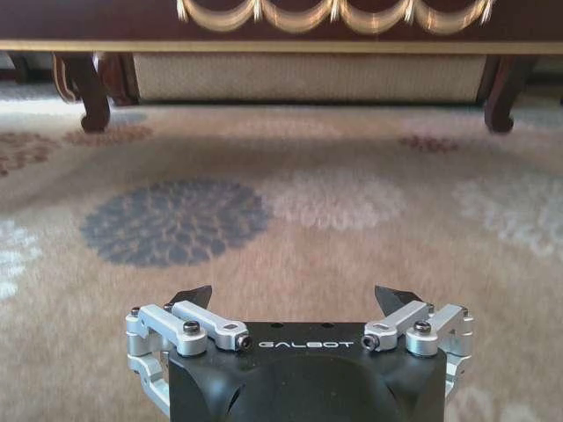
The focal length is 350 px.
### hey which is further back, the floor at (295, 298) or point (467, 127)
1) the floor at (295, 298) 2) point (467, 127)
2) point (467, 127)

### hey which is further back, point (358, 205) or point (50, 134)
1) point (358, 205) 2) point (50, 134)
2) point (50, 134)

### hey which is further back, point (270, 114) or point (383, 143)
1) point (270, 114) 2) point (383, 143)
1) point (270, 114)

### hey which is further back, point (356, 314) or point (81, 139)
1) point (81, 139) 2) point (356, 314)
1) point (81, 139)

